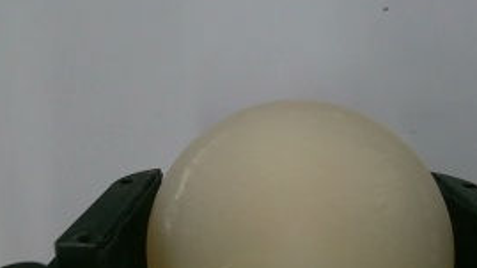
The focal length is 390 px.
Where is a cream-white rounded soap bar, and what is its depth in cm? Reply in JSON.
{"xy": [302, 251], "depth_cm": 7.1}
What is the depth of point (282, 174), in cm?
7.3
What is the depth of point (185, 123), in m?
0.138
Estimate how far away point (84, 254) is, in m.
0.064
